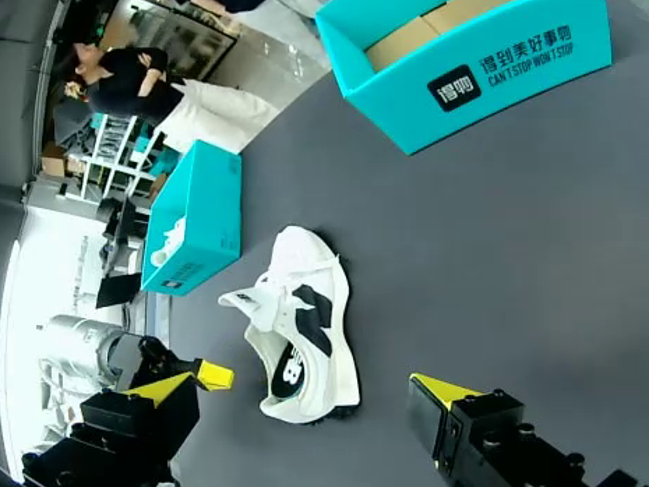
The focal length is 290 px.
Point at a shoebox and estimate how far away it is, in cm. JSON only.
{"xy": [203, 193], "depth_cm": 61.7}
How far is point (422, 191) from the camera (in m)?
0.346
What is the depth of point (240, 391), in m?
0.564
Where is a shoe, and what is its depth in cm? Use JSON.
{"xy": [296, 304], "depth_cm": 37.0}
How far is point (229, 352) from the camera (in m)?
0.616
